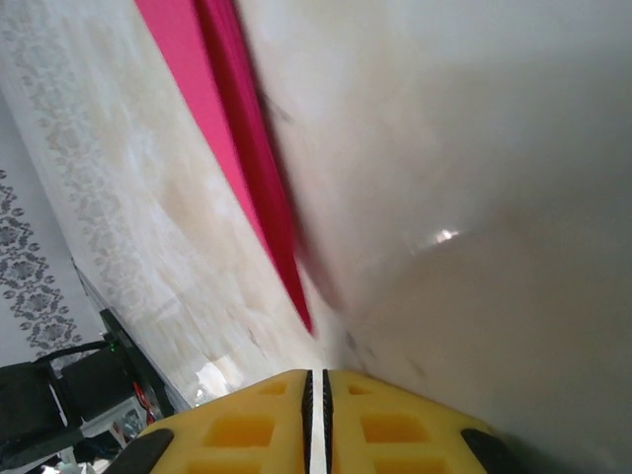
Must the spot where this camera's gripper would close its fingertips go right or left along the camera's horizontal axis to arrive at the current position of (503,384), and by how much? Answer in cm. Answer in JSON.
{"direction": "right", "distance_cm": 2.8}

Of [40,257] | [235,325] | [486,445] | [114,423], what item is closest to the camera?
[486,445]

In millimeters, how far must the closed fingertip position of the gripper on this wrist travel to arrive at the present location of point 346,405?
23

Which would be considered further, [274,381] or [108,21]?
[108,21]

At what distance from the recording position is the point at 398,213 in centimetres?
6.3

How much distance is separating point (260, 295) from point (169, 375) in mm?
231

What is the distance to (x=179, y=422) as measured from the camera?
0.07 meters

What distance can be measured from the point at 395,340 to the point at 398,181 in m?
0.03

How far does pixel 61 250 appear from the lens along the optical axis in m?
0.64

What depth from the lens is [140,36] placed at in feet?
0.37

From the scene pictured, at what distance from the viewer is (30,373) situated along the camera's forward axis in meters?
0.37

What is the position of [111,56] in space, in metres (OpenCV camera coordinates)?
(-0.074, -0.067, 0.139)

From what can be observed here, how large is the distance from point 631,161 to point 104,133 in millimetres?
204

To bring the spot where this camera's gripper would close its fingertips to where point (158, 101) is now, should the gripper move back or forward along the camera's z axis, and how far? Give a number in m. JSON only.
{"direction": "forward", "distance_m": 0.028}

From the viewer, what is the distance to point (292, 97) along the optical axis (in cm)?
7.2

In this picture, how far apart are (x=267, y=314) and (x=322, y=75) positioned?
0.07 m

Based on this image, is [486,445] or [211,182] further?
[211,182]

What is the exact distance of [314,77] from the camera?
0.07m

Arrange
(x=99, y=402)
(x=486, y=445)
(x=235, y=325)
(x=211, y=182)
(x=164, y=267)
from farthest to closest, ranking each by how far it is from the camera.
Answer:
(x=99, y=402)
(x=164, y=267)
(x=235, y=325)
(x=211, y=182)
(x=486, y=445)

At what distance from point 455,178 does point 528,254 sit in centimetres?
1.3

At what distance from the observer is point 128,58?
127 millimetres

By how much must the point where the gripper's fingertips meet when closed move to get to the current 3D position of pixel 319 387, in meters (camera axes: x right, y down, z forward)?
(0.000, 0.005, 0.014)

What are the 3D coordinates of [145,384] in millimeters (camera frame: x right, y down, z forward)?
(-169, 142, 381)

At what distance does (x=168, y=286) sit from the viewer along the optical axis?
0.20 m

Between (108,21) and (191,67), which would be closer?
(191,67)

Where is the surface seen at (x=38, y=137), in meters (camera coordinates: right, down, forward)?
(-0.294, -0.110, 0.407)

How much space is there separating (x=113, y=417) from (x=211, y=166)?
40.2cm
